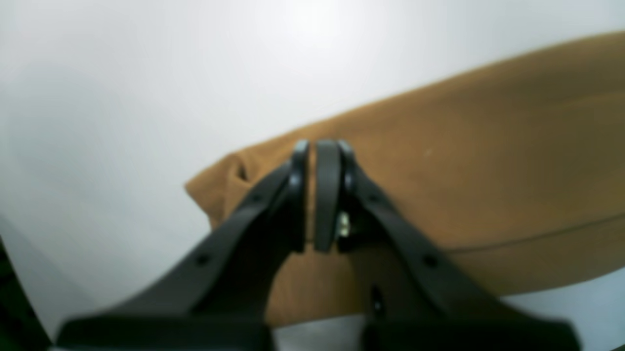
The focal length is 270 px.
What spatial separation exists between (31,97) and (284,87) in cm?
22.9

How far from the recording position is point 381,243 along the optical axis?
0.257ft

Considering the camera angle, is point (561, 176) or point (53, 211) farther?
point (53, 211)

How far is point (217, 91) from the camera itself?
181mm

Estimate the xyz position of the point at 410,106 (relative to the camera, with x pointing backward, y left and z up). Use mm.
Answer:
(-156, -55, 43)

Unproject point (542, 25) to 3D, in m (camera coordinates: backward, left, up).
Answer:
(-0.133, -0.115, 0.078)

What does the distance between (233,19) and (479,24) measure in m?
0.143

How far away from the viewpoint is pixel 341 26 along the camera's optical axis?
15.4 centimetres

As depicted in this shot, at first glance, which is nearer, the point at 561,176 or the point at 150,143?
the point at 561,176

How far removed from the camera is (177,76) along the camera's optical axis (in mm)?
186

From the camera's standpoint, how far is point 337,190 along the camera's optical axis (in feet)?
0.320

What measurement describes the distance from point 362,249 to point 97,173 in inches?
9.72

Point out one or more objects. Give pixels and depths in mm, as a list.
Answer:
- bench [146,72]: 191 mm
- T-shirt [464,185]: 157 mm

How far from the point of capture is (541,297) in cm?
16.8

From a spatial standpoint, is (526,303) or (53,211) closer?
(526,303)

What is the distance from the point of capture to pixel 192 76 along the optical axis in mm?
183

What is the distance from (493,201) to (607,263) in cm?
7.6

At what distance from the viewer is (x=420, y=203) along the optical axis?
0.513 feet
